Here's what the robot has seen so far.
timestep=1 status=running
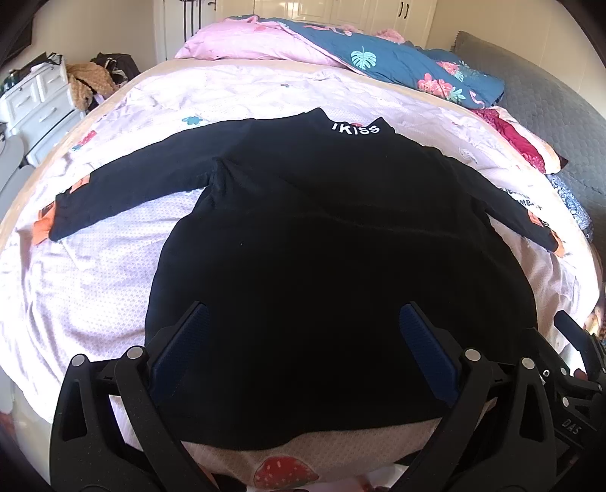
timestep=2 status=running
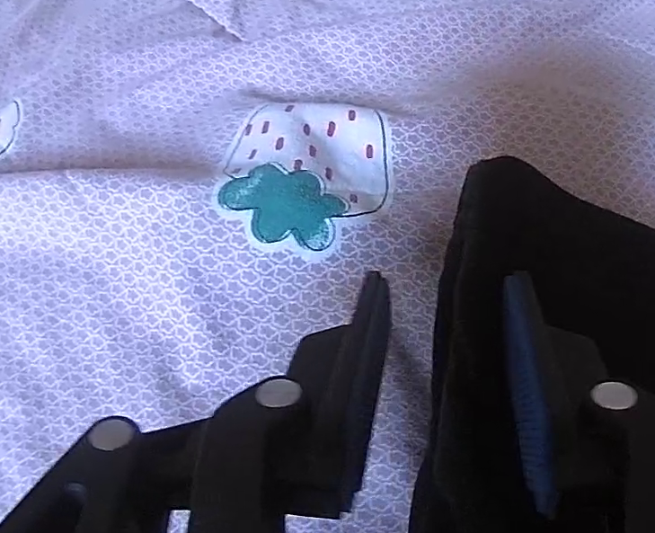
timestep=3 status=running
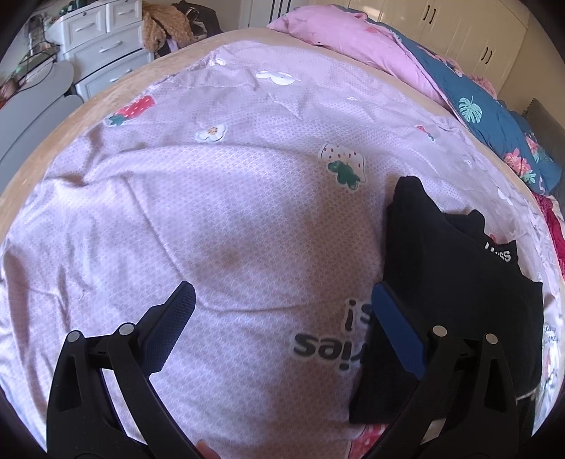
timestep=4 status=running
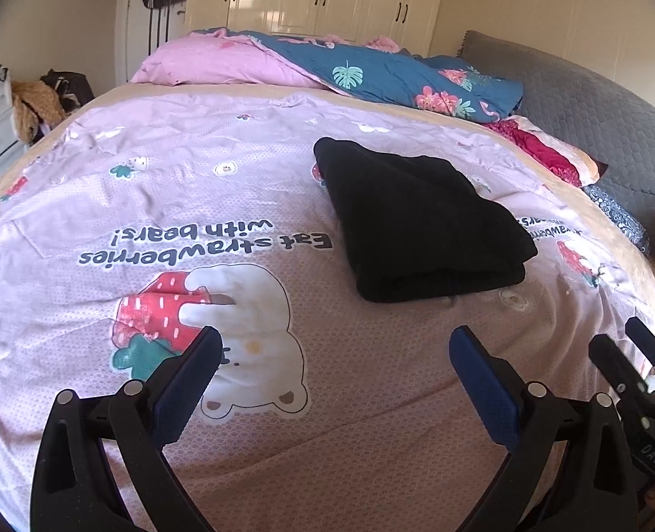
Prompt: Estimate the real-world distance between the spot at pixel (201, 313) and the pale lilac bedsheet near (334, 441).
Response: About 137 mm apart.

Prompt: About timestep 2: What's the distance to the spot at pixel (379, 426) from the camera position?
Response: About 145 mm.

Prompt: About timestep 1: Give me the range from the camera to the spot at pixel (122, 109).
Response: That's 399 mm.

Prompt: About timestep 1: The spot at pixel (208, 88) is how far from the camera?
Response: Approximately 458 mm.

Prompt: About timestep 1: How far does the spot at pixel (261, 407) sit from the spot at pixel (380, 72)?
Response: My estimate is 1134 mm.

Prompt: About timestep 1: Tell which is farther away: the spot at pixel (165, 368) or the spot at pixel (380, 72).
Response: It would be the spot at pixel (380, 72).

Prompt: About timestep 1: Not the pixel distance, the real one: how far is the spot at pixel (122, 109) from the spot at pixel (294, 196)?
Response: 573 mm or so.

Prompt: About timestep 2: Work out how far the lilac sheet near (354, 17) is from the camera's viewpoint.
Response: Looks like 234 mm.

